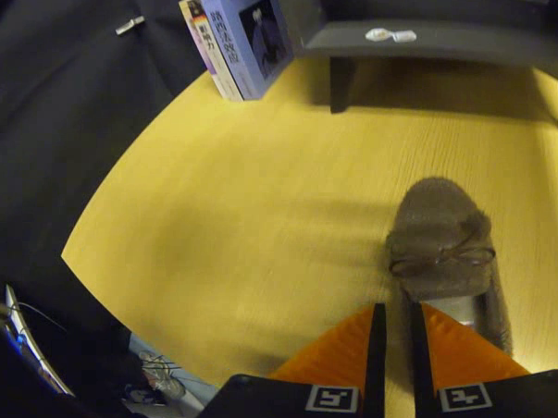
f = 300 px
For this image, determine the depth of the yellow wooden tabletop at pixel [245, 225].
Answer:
around 0.354 metres
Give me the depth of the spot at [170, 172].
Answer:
around 0.460 metres
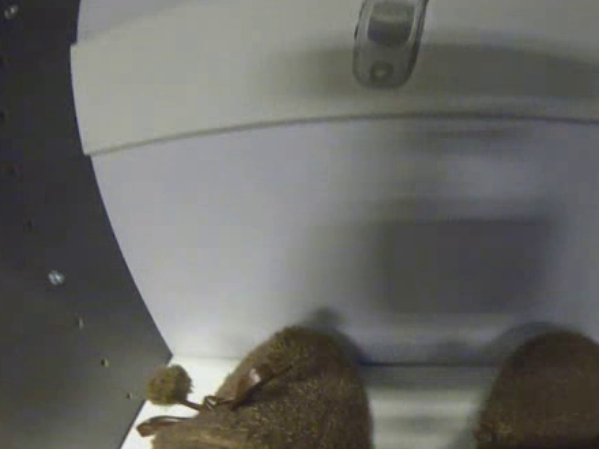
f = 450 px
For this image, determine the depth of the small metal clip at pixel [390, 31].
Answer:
around 0.152 metres
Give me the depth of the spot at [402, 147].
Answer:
around 0.174 metres
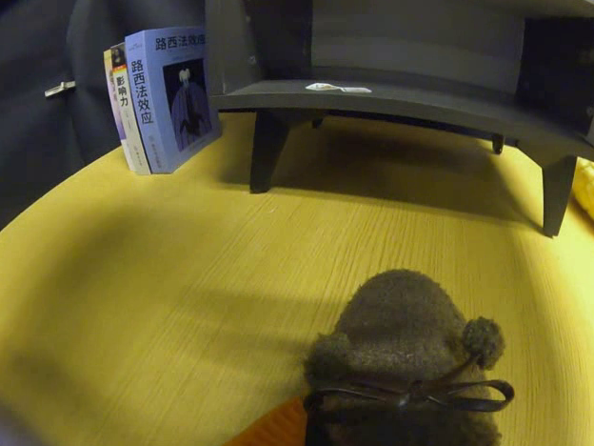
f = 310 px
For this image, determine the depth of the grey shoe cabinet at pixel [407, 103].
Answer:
around 0.212 metres
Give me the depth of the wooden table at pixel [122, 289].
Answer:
around 0.234 metres
